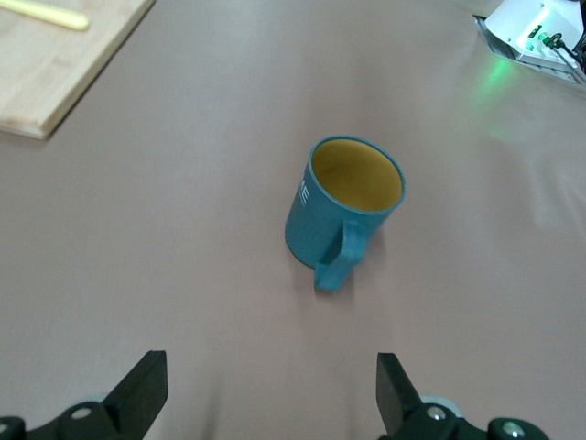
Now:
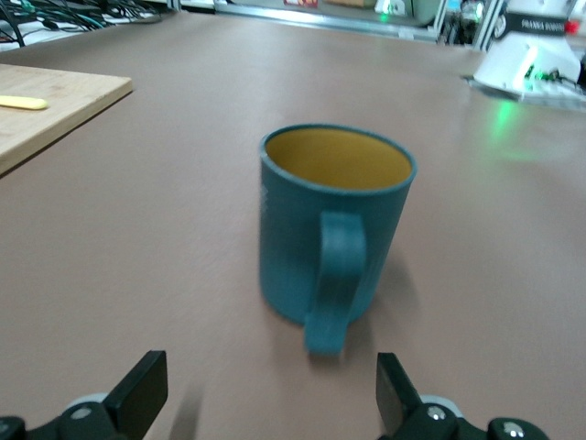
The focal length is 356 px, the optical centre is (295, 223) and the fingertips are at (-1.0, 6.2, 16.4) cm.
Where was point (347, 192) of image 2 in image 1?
[362, 212]
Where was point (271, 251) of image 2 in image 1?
[302, 225]
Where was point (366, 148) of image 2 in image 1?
[376, 162]
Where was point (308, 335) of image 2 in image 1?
[318, 277]
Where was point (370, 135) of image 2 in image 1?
[380, 152]
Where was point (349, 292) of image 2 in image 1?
[350, 265]
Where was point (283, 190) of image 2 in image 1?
[321, 200]
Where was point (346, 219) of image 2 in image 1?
[358, 226]
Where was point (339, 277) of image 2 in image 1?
[348, 260]
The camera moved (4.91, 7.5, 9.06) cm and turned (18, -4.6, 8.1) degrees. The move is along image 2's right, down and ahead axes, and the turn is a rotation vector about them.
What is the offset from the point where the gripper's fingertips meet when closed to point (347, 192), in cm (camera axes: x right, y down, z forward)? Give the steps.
In image 1: (362, 212)
Lens distortion: small
Corrected for the turn = (362, 212) rotated by (-18, 4.6, -8.1) degrees = (401, 315)
Disparity in y = 315 − 192 = 123 px
Pixels from centre = 315 − 223 = 92 px
Depth = (focal length × move down − pixels from centre × move ahead) ÷ disparity = (356 × 7.5 − 92 × 9.06) ÷ 123 = (2670 − 833.52) ÷ 123 = 1836.48 ÷ 123 = 14.9 cm
Right of the camera = (x − centre x) × depth ÷ focal length = (347 − 295) × 14.9 ÷ 356 = 2.2 cm
Down from the camera = (y − centre y) × depth ÷ focal length = (192 − 223) × 14.9 ÷ 356 = -1.3 cm
Offset = (right, down, depth) − fingertips = (2.2, -1.3, 14.9) − (-1.0, 6.2, 16.4) = (3.2, -7.5, -1.5) cm
Between the fingers? no
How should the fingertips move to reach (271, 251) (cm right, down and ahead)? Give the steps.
In image 1: (302, 225)
Lens distortion: small
Corrected for the turn = (302, 225) rotated by (-18, 4.6, -8.1) degrees = (340, 338)
Disparity in y = 338 − 251 = 87 px
Pixels from centre = 338 − 223 = 115 px
Depth = (focal length × move down − pixels from centre × move ahead) ÷ disparity = (356 × 7.5 − 115 × 9.06) ÷ 87 = (2670 − 1041.9) ÷ 87 = 1628.1 ÷ 87 = 18.7 cm
Right of the camera = (x − centre x) × depth ÷ focal length = (271 − 295) × 18.7 ÷ 356 = -1.3 cm
Down from the camera = (y − centre y) × depth ÷ focal length = (251 − 223) × 18.7 ÷ 356 = 1.5 cm
Offset = (right, down, depth) − fingertips = (-1.3, 1.5, 18.7) − (-1.0, 6.2, 16.4) = (-0.3, -4.7, 2.3) cm
Between the fingers? no
